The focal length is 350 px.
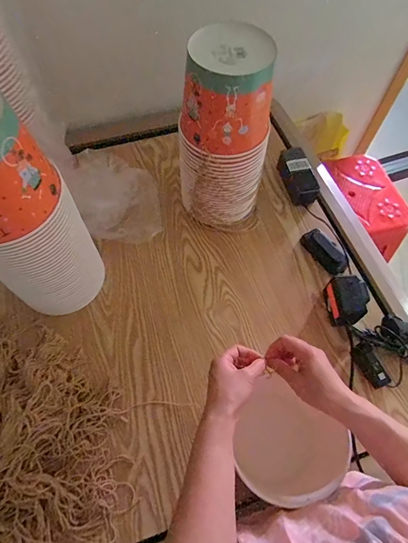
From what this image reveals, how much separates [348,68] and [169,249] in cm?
122.8

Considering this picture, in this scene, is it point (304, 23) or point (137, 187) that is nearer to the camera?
point (137, 187)

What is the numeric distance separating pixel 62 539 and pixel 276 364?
1.306 feet

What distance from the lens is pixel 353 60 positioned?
54.79 inches

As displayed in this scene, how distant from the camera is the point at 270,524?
16.33 inches

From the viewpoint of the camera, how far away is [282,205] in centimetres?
80.6

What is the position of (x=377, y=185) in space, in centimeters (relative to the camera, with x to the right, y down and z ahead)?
(51.9, -25.8, 105.8)

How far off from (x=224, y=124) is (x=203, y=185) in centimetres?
14.2

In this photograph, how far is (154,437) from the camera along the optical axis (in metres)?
0.583

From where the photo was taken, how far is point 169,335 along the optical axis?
0.664 m

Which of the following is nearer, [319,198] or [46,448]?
[46,448]

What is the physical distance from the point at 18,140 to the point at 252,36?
37.2 cm

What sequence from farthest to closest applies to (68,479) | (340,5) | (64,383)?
(340,5), (64,383), (68,479)

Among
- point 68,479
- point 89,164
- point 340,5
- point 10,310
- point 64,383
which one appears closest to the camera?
point 68,479

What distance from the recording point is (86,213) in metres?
0.688

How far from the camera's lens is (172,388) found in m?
0.618

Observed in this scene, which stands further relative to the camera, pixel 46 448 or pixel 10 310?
pixel 10 310

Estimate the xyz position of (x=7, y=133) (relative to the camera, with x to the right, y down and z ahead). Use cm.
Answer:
(-20.8, -14.7, 37.5)

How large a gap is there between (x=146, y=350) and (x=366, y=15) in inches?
54.04

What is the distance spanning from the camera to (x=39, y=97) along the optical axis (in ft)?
1.997

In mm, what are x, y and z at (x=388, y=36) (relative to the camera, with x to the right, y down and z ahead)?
(649, -830, 1245)

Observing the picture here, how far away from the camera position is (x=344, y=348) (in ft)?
2.146

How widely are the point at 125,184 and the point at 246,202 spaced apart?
0.255m
